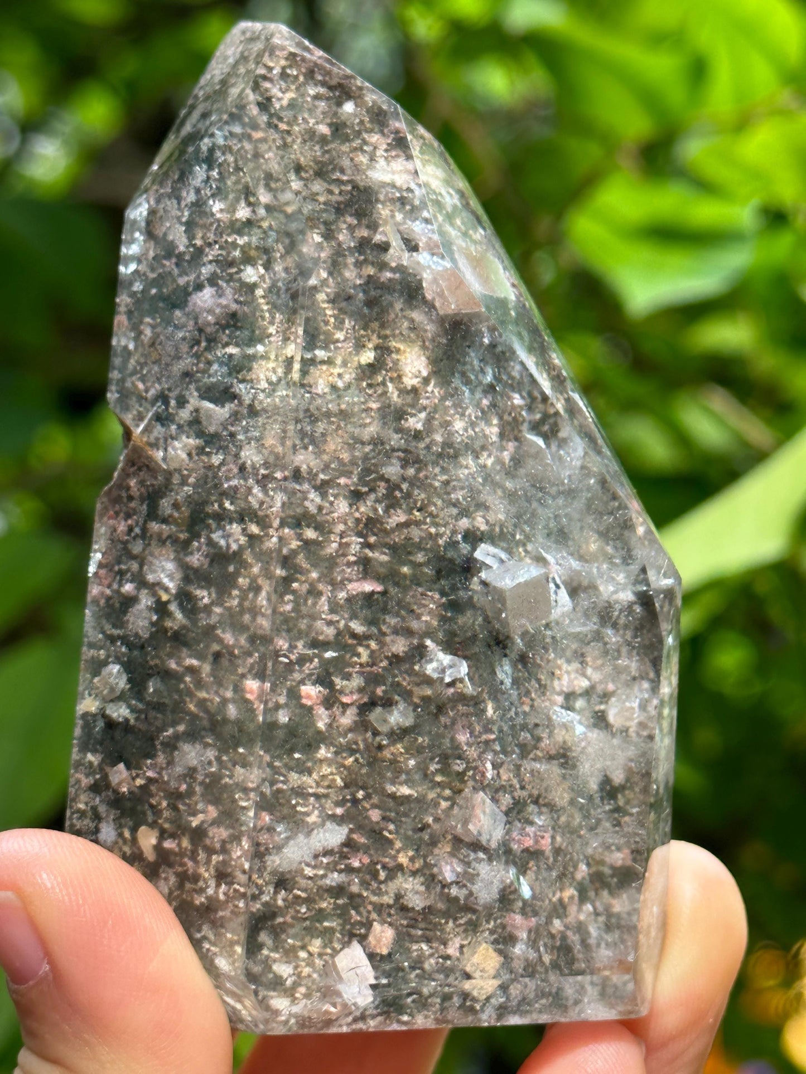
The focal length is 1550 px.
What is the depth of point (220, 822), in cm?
29.5
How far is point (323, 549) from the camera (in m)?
0.297
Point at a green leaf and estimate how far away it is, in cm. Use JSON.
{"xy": [662, 241], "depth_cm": 41.3}
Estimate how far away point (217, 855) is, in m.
0.294
